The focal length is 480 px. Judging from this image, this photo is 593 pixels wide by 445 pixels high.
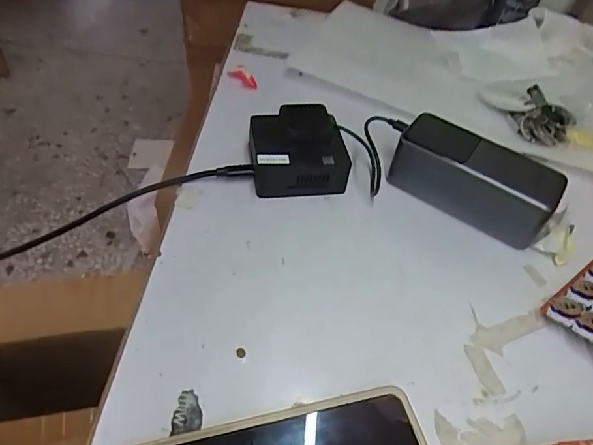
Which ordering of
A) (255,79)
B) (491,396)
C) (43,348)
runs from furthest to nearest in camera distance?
(43,348), (255,79), (491,396)

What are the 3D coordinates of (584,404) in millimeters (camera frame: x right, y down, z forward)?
(185, 117, 308)

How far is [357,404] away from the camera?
27.9 cm

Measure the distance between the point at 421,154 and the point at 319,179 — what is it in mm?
88

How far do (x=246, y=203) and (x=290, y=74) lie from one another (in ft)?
0.672

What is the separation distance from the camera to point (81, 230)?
4.796ft

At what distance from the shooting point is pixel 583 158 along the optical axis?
18.54 inches

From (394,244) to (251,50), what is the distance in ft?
1.129

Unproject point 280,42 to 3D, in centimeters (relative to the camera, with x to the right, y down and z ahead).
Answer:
(-1.9, -21.9, 58.1)

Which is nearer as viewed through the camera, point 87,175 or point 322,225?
point 322,225

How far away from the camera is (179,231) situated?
0.369m

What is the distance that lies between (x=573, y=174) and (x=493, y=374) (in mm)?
244

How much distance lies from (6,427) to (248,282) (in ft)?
1.512

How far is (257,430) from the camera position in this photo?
266 mm

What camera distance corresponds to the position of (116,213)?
1418 mm

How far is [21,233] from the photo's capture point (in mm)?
1319

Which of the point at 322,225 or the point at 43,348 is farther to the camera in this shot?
the point at 43,348

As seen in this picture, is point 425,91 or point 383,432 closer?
point 383,432

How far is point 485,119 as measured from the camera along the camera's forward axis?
0.517 metres

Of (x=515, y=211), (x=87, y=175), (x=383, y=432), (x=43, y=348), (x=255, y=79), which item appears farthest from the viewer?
(x=87, y=175)

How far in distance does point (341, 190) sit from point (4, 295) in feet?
3.426

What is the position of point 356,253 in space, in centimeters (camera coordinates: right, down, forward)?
(4.7, 2.4, 37.6)

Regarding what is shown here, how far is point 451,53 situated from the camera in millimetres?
565
